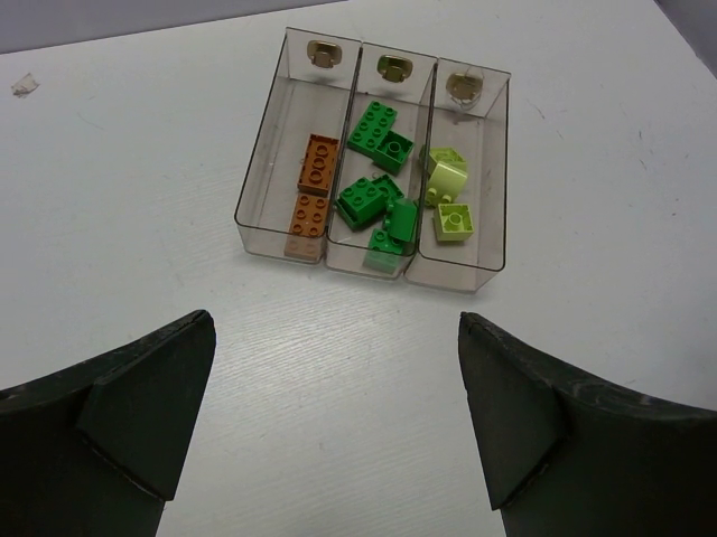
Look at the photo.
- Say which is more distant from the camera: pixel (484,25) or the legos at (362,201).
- pixel (484,25)
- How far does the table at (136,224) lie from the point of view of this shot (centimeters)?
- approx. 42.1 centimeters
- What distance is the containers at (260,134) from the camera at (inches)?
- approx. 16.1 inches
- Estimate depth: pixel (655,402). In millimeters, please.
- approx. 75 millimeters
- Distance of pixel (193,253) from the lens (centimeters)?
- approx. 41.7 centimeters
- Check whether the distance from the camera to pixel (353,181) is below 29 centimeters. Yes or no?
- no
